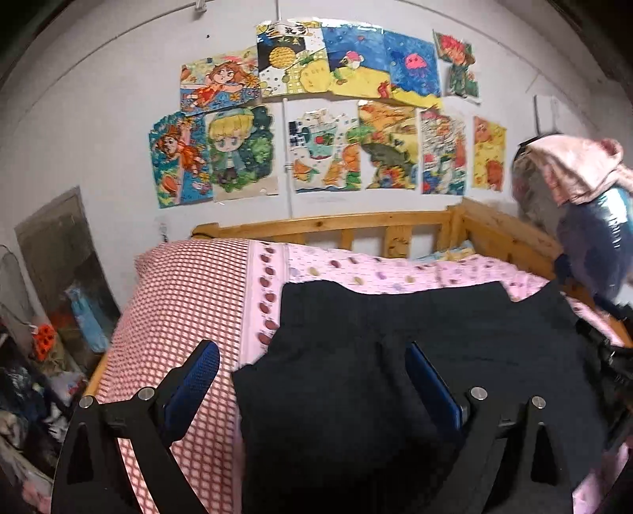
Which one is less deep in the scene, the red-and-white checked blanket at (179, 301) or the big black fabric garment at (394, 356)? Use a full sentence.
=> For the red-and-white checked blanket at (179, 301) versus the big black fabric garment at (394, 356), closer to the camera is the big black fabric garment.
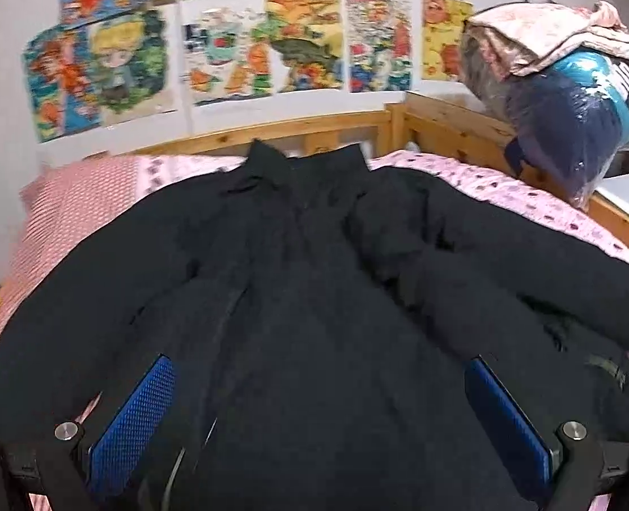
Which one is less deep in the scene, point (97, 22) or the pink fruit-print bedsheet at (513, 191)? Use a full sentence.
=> For point (97, 22) versus the pink fruit-print bedsheet at (513, 191), closer to the camera is the pink fruit-print bedsheet at (513, 191).
